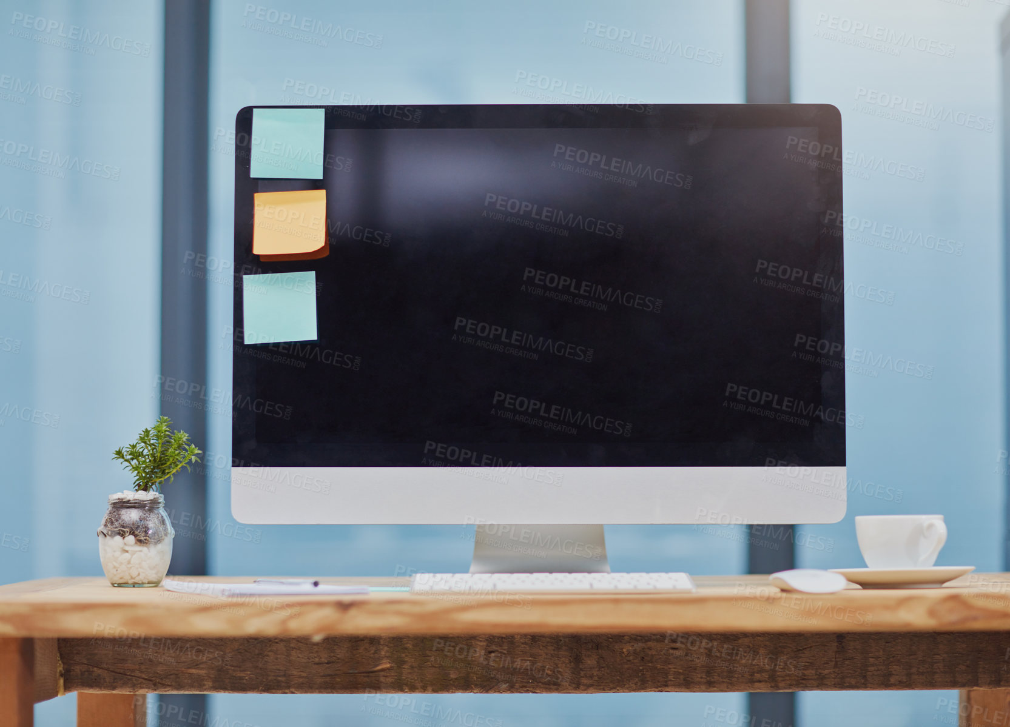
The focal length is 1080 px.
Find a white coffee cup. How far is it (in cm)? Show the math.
Location: (900, 539)
Endpoints: (856, 539), (946, 539)
Size in the image = 946 - 856 = 90 px
Physical size: about 9.3 cm
Distance from the camera = focal length * physical size / size in the image = 1080 * 9.3 / 90 = 111.6 cm
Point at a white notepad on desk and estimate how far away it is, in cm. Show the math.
Location: (259, 589)
Endpoints: (162, 582), (367, 591)
Size in the image = sqrt((367 - 162)^2 + (591 - 582)^2) = 205 px
Physical size: about 19.6 cm
Distance from the camera = focal length * physical size / size in the image = 1080 * 19.6 / 205 = 103.3 cm
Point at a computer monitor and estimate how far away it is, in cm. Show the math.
Location: (549, 321)
Endpoints: (236, 341), (842, 296)
Size in the image = sqrt((842 - 236)^2 + (341 - 296)^2) = 608 px
Physical size: about 66.3 cm
Distance from the camera = focal length * physical size / size in the image = 1080 * 66.3 / 608 = 117.8 cm
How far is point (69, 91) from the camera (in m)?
1.541
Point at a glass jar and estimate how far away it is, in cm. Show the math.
Location: (135, 539)
Endpoints: (133, 587), (138, 492)
Size in the image = sqrt((138 - 133)^2 + (587 - 492)^2) = 95 px
Physical size: about 10.4 cm
Distance from the camera = focal length * physical size / size in the image = 1080 * 10.4 / 95 = 118.2 cm
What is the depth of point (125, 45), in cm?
154.2
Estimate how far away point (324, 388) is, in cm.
117.4
